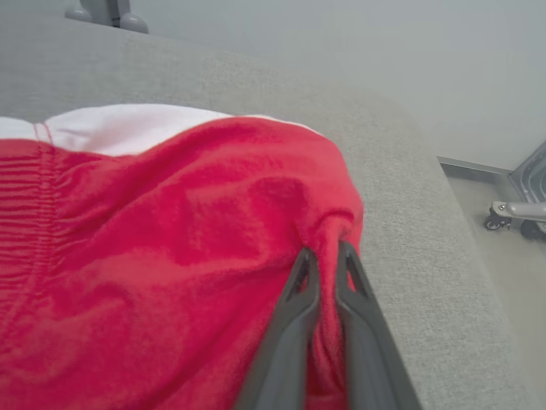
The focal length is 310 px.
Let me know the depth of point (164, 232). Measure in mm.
About 138 millimeters from the camera.

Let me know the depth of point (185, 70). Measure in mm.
About 260 millimeters from the camera.

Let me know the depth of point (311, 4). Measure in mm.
About 511 millimeters from the camera.

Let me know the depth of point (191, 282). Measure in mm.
About 120 millimeters from the camera.

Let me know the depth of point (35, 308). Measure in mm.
About 131 millimeters from the camera.

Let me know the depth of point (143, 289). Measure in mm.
About 120 millimeters from the camera.

